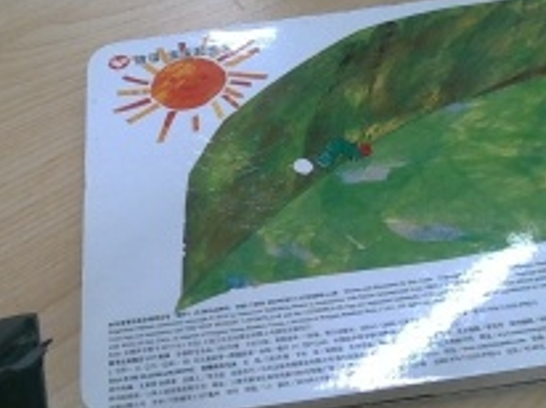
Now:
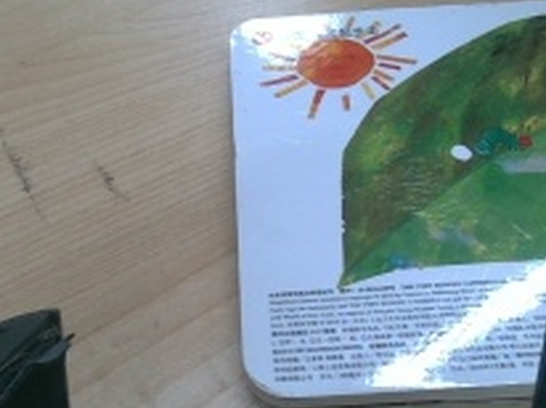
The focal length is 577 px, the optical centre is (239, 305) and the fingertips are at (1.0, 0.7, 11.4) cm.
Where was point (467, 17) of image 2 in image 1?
[320, 27]
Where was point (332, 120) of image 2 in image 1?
[181, 142]
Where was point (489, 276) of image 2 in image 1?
[320, 289]
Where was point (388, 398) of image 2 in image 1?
out of view
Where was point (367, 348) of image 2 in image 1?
[199, 370]
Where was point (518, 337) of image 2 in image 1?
[344, 348]
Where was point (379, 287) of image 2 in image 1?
[214, 308]
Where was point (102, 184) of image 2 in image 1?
out of view
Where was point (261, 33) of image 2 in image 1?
[118, 57]
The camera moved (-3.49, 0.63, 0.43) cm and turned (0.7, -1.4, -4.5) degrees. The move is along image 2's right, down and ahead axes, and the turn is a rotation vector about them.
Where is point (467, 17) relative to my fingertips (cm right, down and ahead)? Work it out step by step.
Match in image 1: (320, 27)
Lens distortion: small
With the camera's turn undone = (320, 27) rotated by (-0.7, 1.4, 4.5) degrees = (355, 42)
Shift in x = 355 - 467 = -112 px
Pixels from centre = 355 - 239 = 116 px
Depth = (focal length × move right - pixels from centre × move ahead) / shift = (577 × (-3.49) - 116 × 0.43) / (-112) = (-2013.73 - 49.88) / (-112) = -2063.61 / (-112) = 18.4 cm
Right of the camera ≈ 7.4 cm
Down from the camera ≈ -9.3 cm
From the fingertips = (right, down, depth) - fingertips = (7.4, -9.3, 18.4) - (1.0, 0.7, 11.4) = (6.4, -10.0, 7.0) cm
Between the fingers? no
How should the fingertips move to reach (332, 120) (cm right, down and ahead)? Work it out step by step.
Match in image 1: (181, 142)
Lens distortion: small
With the camera's turn undone = (181, 142) rotated by (-0.7, 1.4, 4.5) degrees = (208, 146)
Shift in x = 208 - 332 = -124 px
Pixels from centre = 208 - 239 = -31 px
Depth = (focal length × move right - pixels from centre × move ahead) / shift = (577 × (-3.49) - (-31) × 0.43) / (-124) = (-2013.73 - (-13.33)) / (-124) = -2000.4 / (-124) = 16.1 cm
Right of the camera = (x - centre x) × depth / focal length = (332 - 239) × 16.1 / 577 = 2.6 cm
Down from the camera = (y - centre y) × depth / focal length = (120 - 305) × 16.1 / 577 = -5.2 cm
From the fingertips = (right, down, depth) - fingertips = (2.6, -5.2, 16.1) - (1.0, 0.7, 11.4) = (1.6, -5.9, 4.7) cm
Between the fingers? no
